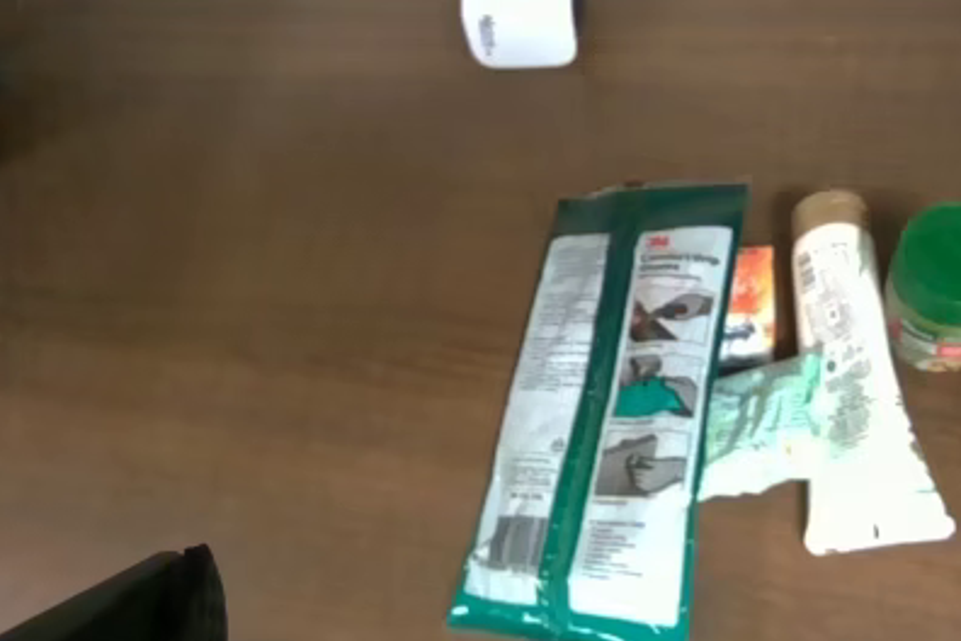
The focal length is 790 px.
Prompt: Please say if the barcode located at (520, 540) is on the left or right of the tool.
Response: Left.

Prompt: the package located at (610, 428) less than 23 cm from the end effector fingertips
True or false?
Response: False.

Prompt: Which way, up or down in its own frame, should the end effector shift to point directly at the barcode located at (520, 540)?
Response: Down.

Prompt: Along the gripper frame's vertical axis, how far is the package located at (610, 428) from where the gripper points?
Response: 17.5 cm down.

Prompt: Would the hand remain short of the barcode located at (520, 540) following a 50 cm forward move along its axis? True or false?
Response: False.

